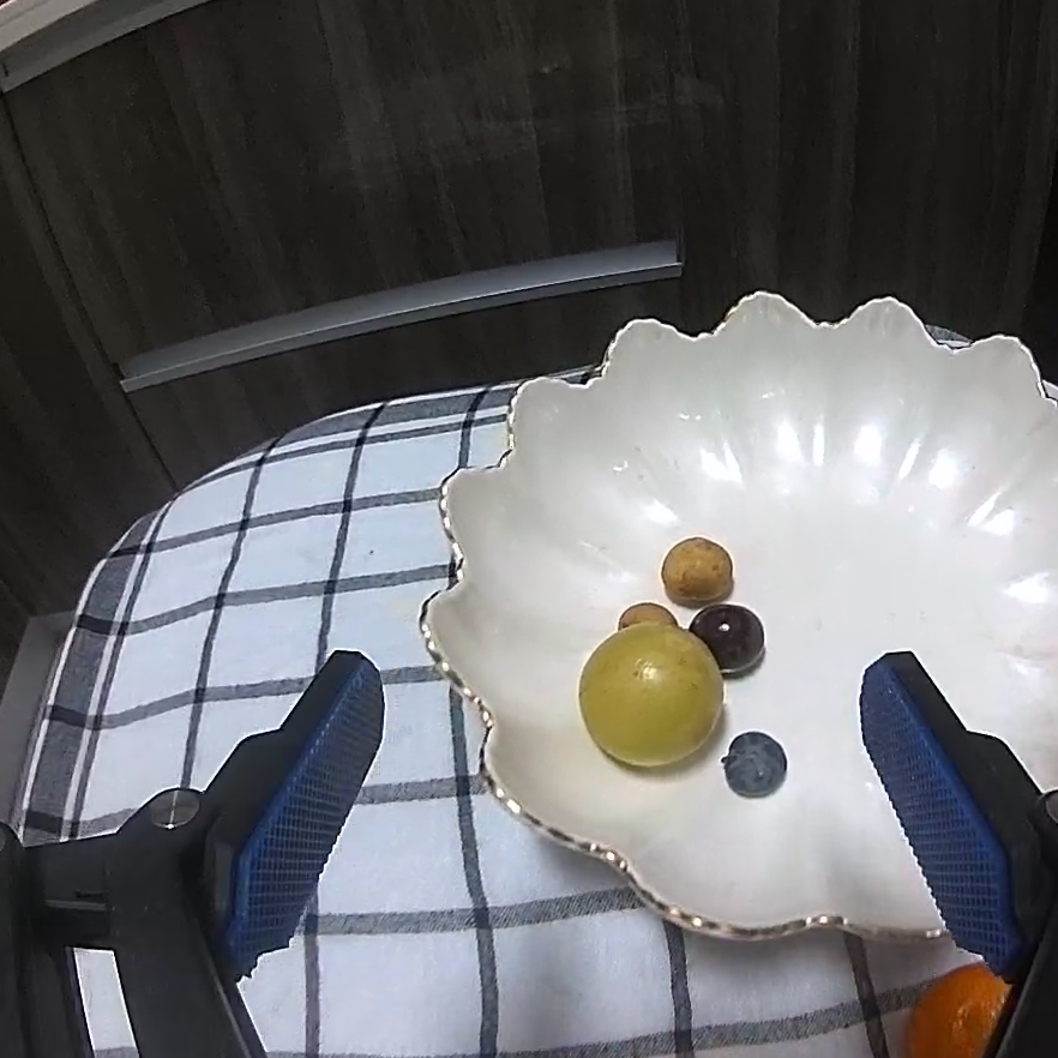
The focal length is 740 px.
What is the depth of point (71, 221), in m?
0.515
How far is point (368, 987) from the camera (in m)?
0.190
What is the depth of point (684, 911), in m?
0.151
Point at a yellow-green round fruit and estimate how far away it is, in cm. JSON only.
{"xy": [653, 680], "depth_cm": 22.4}
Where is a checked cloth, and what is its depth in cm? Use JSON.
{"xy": [473, 984], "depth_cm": 19.3}
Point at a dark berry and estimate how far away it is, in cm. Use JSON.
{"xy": [726, 626], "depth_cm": 26.0}
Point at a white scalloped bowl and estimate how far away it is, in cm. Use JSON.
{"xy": [900, 491], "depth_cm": 32.8}
